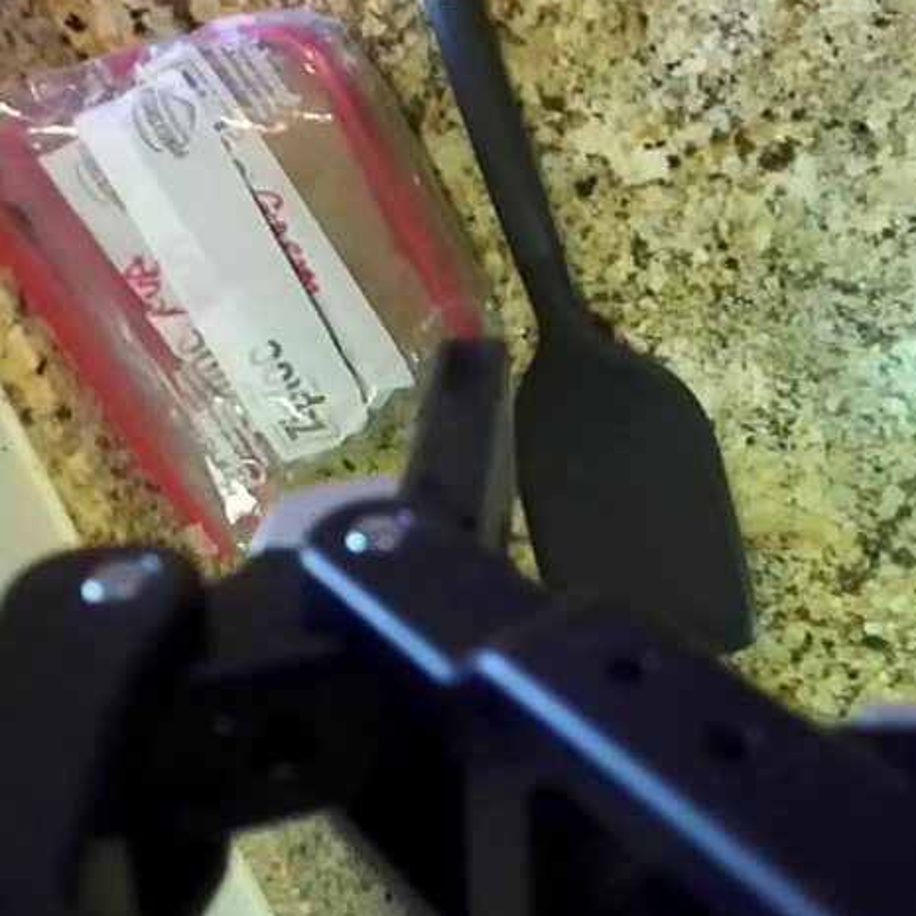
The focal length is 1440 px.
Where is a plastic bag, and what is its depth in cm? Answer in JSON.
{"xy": [188, 178], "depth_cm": 54.6}
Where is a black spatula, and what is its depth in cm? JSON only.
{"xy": [625, 499], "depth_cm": 64.7}
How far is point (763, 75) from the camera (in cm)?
56.2
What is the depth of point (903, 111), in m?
0.56
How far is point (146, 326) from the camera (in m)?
0.56
